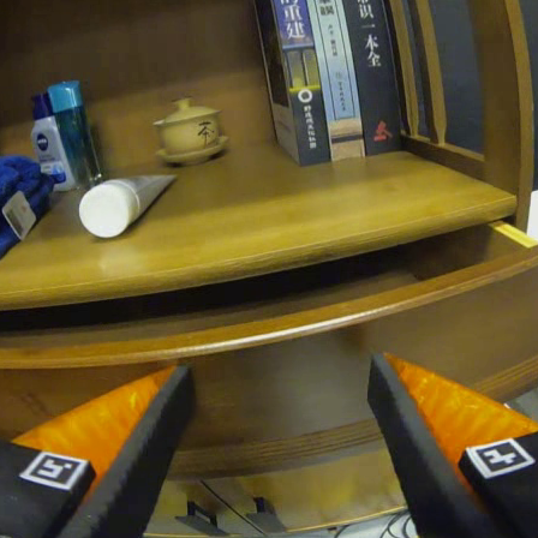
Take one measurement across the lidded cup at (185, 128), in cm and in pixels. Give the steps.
Real size ≈ 7.6 cm
Edges: (158, 133), (221, 123)
Size in the image = √((221 - 158)² + (133 - 123)²) = 64 px
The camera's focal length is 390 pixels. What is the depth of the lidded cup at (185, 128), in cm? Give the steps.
Distance from the camera = focal length × real size / size in the image = 390 × 7.6 / 64 = 46.3 cm
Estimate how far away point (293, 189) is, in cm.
30.8
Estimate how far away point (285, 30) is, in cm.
32.1
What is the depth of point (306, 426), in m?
0.154
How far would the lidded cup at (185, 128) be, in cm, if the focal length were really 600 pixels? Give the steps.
Distance from the camera = focal length × real size / size in the image = 600 × 7.6 / 64 = 71.2 cm
